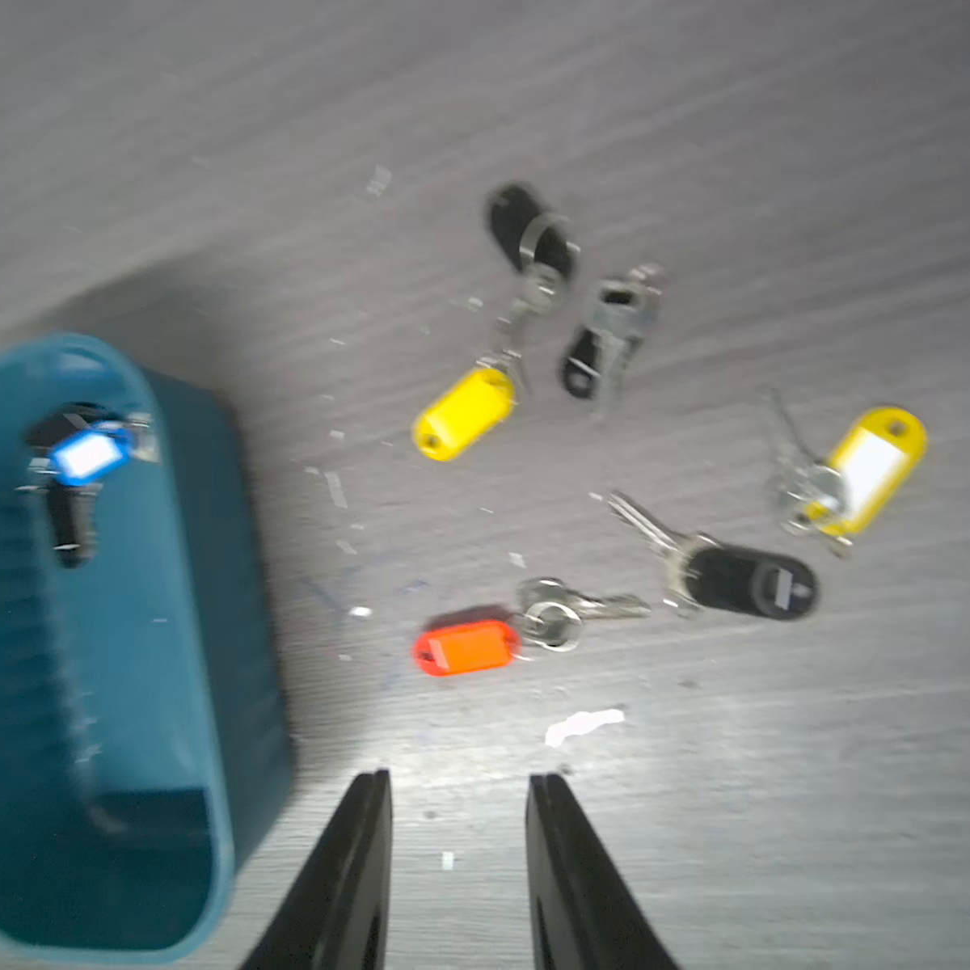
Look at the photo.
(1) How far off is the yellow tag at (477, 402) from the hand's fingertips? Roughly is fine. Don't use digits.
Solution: one hundred sixty-eight millimetres
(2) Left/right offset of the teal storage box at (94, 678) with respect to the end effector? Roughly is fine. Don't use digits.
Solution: left by two hundred fifteen millimetres
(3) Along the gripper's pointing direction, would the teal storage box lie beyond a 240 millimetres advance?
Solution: no
